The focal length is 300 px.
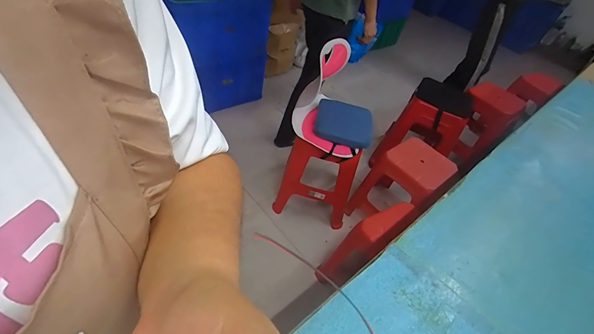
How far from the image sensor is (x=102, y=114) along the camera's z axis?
0.515ft

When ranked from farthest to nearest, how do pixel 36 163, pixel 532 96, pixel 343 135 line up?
1. pixel 532 96
2. pixel 343 135
3. pixel 36 163

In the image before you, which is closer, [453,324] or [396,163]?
[453,324]

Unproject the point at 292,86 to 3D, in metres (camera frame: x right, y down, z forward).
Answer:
(-0.038, -0.693, 2.602)

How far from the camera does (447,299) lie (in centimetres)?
57.1

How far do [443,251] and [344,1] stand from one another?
1.197m

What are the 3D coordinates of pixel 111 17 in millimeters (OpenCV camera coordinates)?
(-86, -69, 139)

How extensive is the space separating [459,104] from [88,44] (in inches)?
71.83

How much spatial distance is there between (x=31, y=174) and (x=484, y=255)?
0.769 meters

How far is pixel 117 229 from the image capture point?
6.89 inches

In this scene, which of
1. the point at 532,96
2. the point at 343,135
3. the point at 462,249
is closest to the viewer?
the point at 462,249

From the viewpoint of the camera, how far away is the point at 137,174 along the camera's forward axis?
0.186m

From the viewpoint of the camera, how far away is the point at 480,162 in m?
0.861

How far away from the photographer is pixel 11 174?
0.406 ft

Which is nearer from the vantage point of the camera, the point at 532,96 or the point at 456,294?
the point at 456,294

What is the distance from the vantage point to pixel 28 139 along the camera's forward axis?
13.0cm

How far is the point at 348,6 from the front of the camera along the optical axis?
1380 millimetres

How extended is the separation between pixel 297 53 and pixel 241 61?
0.593 metres

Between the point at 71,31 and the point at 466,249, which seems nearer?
the point at 71,31

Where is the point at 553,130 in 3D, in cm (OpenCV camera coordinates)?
(86.7, -12.5, 102.8)

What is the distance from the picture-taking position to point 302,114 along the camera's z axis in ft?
4.036

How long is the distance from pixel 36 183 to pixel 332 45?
1165 mm

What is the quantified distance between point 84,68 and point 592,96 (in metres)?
1.678
